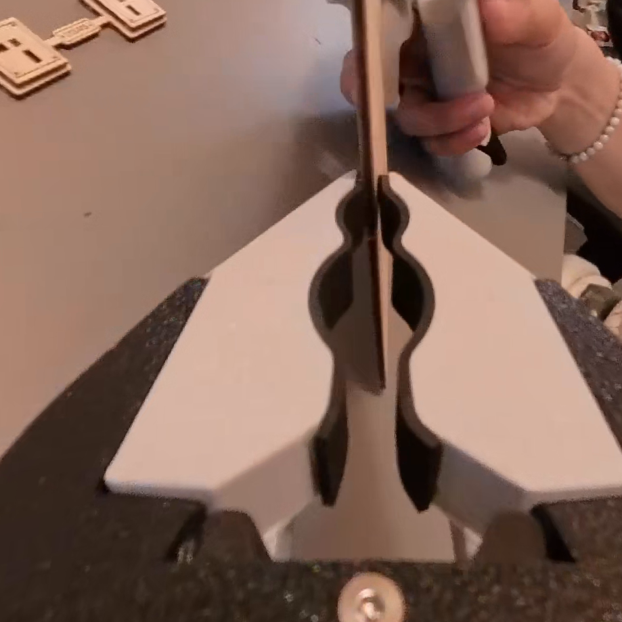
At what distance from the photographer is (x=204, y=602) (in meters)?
0.056

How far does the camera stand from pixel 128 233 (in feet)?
0.606

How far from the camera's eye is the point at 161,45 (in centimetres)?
23.0

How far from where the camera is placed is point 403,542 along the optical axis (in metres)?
0.186

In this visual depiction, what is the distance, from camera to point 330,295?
100 millimetres

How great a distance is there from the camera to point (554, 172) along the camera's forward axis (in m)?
0.373

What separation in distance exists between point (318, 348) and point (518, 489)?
0.034 metres

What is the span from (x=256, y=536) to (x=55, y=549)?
21mm

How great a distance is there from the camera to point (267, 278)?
99 millimetres

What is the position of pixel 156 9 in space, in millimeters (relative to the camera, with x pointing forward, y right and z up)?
(229, -66, 132)

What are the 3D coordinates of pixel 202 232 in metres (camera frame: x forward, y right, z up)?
(0.199, -0.037, 0.030)

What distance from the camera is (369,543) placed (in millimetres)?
181

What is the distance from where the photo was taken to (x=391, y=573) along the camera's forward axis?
0.185ft

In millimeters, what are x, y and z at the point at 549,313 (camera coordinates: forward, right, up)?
(87, 40, 0)

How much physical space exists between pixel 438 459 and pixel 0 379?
0.122 meters
